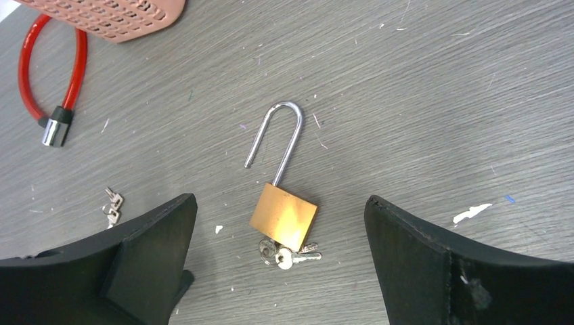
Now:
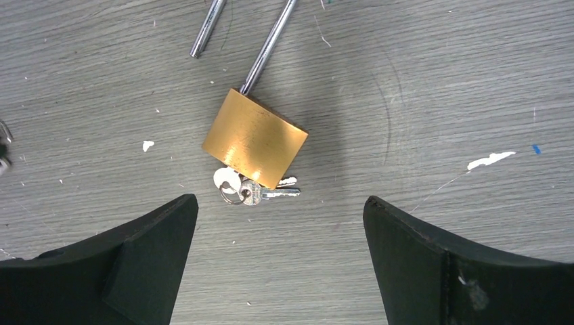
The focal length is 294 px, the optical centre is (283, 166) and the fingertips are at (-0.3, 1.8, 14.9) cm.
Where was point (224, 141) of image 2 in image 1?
[262, 217]
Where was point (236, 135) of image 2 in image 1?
[269, 212]
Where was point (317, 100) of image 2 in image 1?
[324, 184]
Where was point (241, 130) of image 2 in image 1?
[272, 208]
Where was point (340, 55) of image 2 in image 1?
[334, 153]
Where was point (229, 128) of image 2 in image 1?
[265, 207]
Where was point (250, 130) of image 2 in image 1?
[278, 207]
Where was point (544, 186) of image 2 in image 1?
[535, 232]
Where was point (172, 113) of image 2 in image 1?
[234, 205]
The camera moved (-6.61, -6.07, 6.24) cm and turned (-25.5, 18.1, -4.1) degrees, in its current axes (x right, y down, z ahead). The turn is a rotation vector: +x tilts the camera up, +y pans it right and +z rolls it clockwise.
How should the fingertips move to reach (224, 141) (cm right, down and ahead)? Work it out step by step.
In image 1: (262, 217)
Lens distortion: small
Without the rotation = (262, 217) rotated by (25.5, -18.1, 4.1) degrees = (161, 76)
Shift in y = 76 - 141 = -65 px
Pixels from centre = 76 - 166 = -90 px
Depth = (focal length * move down - pixels from centre * move ahead) / shift = (294 * (-6.07) - (-90) * 6.24) / (-65) = (-1784.58 - (-561.6)) / (-65) = -1222.98 / (-65) = 18.8 cm
Right of the camera = (x - centre x) * depth / focal length = (224 - 283) * 18.8 / 294 = -3.8 cm
Down from the camera = (y - centre y) * depth / focal length = (141 - 166) * 18.8 / 294 = -1.6 cm
Offset = (right, down, depth) - fingertips = (-3.8, -1.6, 18.8) - (-0.3, 1.8, 14.9) = (-3.5, -3.4, 3.9) cm
Between the fingers? no
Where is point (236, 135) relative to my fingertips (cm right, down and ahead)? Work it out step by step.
In image 1: (269, 212)
Lens distortion: small
Without the rotation = (269, 212) rotated by (25.5, -18.1, 4.1) degrees = (169, 71)
Shift in x = 169 - 236 = -67 px
Pixels from centre = 169 - 283 = -114 px
Depth = (focal length * move right - pixels from centre * move ahead) / shift = (294 * (-6.61) - (-114) * 6.24) / (-67) = (-1943.34 - (-711.36)) / (-67) = -1231.98 / (-67) = 18.4 cm
Right of the camera = (x - centre x) * depth / focal length = (236 - 283) * 18.4 / 294 = -2.9 cm
Down from the camera = (y - centre y) * depth / focal length = (135 - 166) * 18.4 / 294 = -1.9 cm
Offset = (right, down, depth) - fingertips = (-2.9, -1.9, 18.4) - (-0.3, 1.8, 14.9) = (-2.6, -3.7, 3.5) cm
Between the fingers? no
